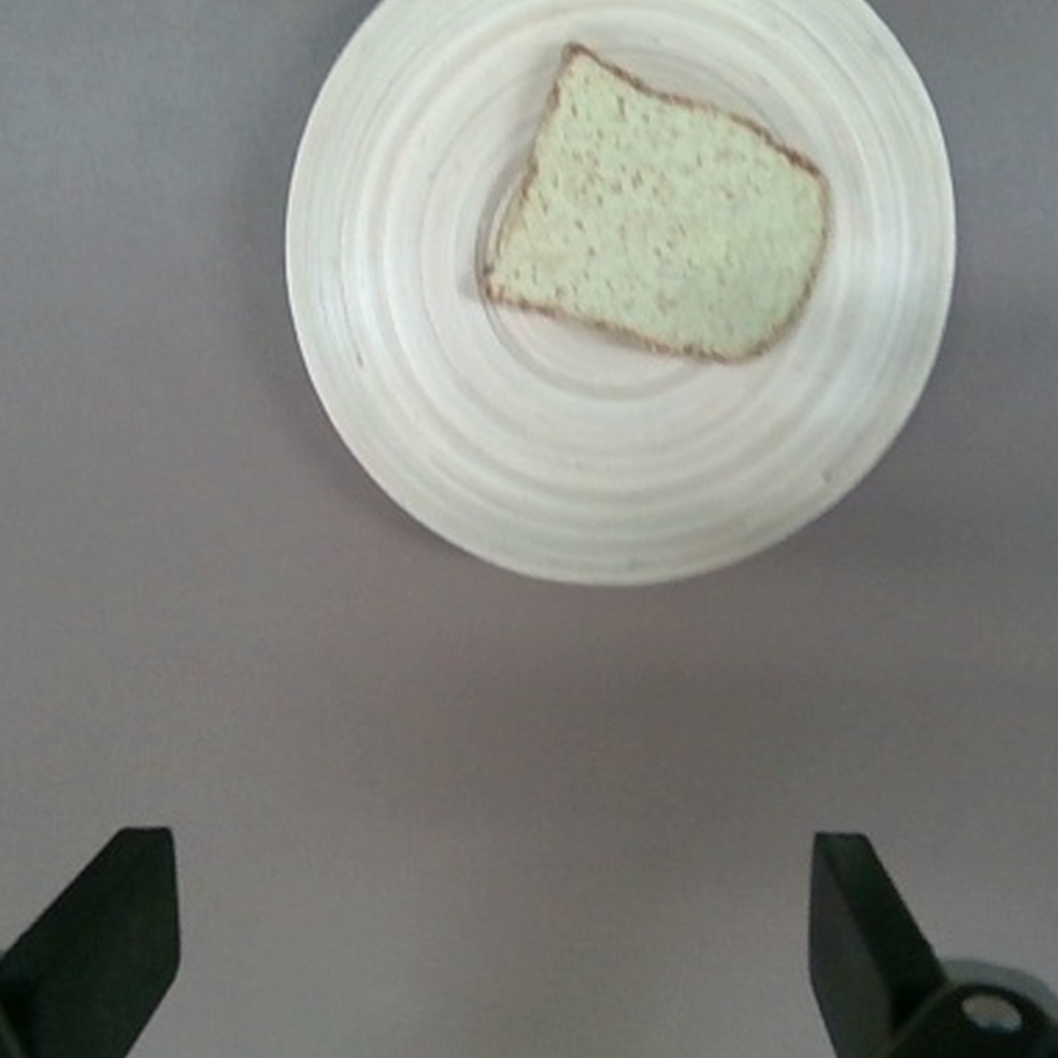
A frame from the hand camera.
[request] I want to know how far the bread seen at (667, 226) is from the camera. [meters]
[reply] Roughly 0.489 meters
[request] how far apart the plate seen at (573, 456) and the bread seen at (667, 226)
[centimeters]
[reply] Roughly 11.8 centimeters
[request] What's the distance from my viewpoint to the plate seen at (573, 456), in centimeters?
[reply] Roughly 52.6 centimeters
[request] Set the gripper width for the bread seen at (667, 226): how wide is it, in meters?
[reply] Roughly 0.139 meters
